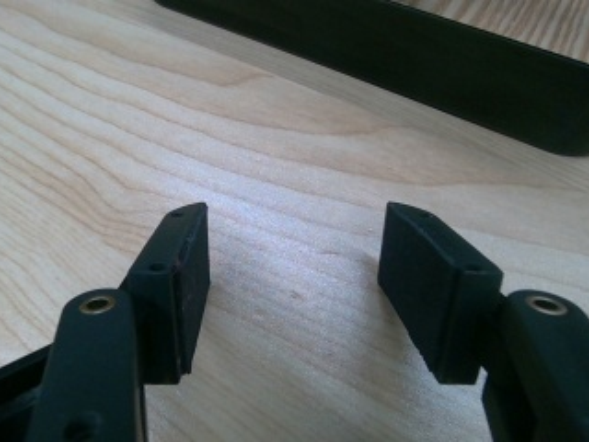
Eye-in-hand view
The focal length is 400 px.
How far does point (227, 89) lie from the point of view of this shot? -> 14.7 cm
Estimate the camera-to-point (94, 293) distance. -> 6.4 cm
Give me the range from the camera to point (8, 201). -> 12.1 cm
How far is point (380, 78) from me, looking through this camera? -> 14.5 cm
